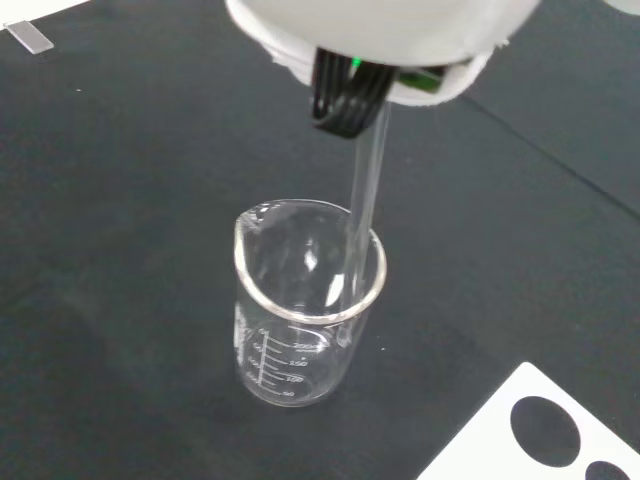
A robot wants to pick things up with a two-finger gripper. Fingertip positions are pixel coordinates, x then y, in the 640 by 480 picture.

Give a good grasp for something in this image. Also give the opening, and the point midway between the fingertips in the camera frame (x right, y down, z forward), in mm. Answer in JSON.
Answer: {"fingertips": [[209, 270], [392, 306]], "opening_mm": 90, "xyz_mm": [-10, 23, 294]}

